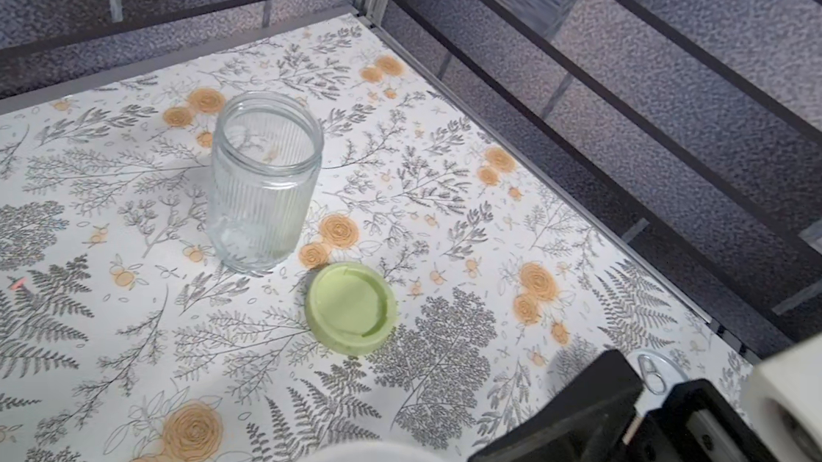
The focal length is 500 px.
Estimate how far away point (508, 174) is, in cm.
62.7
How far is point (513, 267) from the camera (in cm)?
53.2
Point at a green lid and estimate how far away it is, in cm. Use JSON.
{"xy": [350, 304], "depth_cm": 43.7}
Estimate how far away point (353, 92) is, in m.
0.628
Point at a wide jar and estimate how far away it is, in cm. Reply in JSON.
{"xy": [267, 145], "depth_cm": 36.9}
